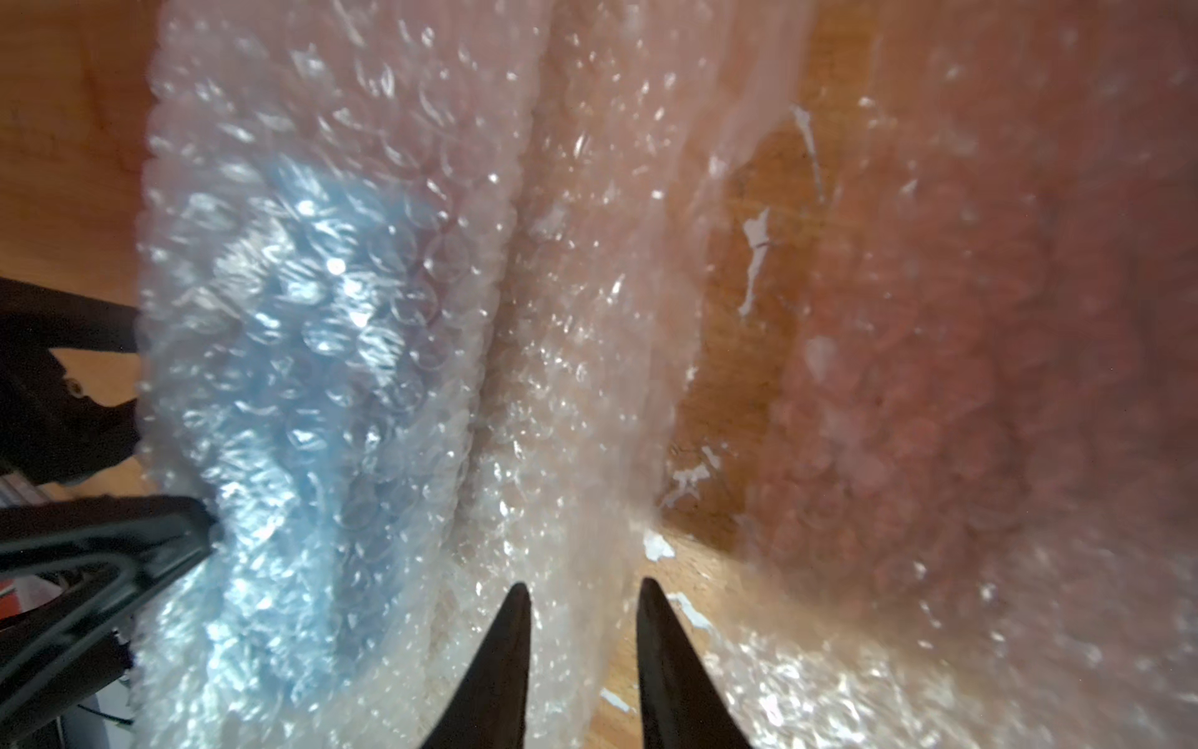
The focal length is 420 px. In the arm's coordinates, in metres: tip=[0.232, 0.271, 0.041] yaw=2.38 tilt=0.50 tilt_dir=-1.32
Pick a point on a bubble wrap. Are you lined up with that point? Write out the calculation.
Bubble wrap: at (971, 508)
Going straight down, the gripper lands at: (625, 545)
Offset right in the image ≈ 0.071 m
Offset up in the image ≈ 0.027 m
Image right, in the arm's axes = (cos(yaw), sin(yaw)) = (cos(2.38), sin(2.38)) = (-0.724, 0.690)
Image up, in the arm's axes = (-sin(yaw), cos(yaw)) = (-0.690, -0.724)
Move = offset right · image right + offset up · image up = 0.071 · (-0.724, 0.690) + 0.027 · (-0.690, -0.724) = (-0.070, 0.029) m
Goal = tip + move = (0.232, 0.271) + (-0.070, 0.029) = (0.162, 0.300) m
Distance to move = √((-0.070)² + 0.029²) = 0.076 m
Lined up (within 0.02 m)? 0.076 ≥ 0.02, so no
